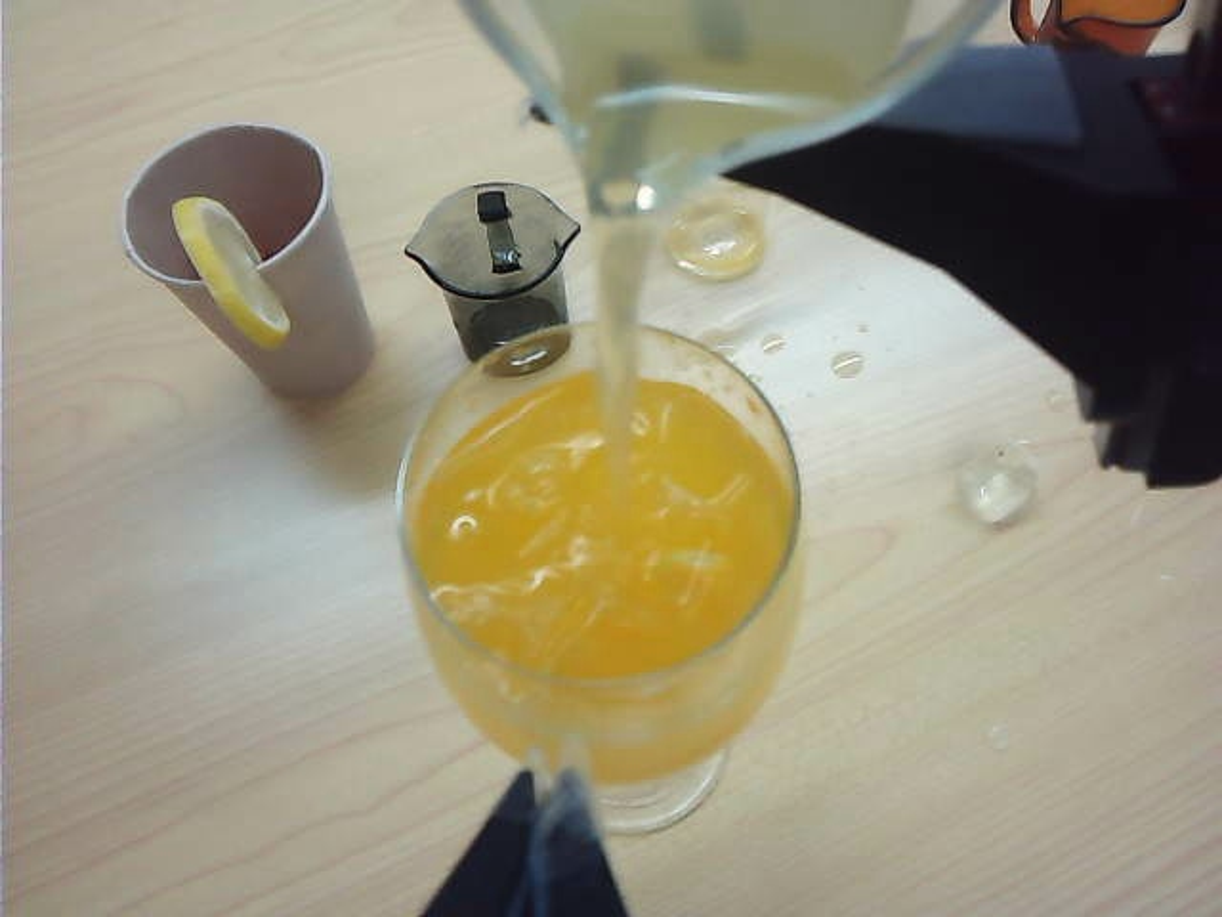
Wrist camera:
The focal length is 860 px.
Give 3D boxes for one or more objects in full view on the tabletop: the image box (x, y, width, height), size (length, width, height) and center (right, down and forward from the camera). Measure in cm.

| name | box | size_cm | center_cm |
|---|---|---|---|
| small transparent black pitcher | [405, 183, 175, 178] | [6.1, 6.0, 6.1] | [-4.5, -7.3, 37.1] |

